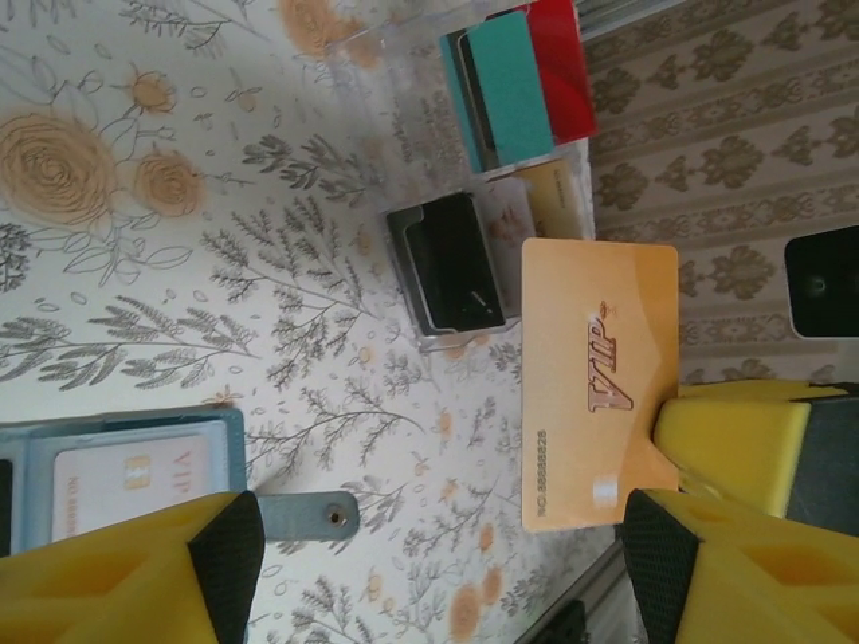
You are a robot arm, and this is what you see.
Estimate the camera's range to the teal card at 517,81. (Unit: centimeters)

32.0

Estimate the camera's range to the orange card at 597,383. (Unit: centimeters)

15.6

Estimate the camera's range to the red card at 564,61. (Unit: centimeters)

32.7

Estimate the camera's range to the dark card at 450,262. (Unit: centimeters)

33.1

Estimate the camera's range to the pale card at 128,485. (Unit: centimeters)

18.7

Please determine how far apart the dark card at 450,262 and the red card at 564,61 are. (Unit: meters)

0.146

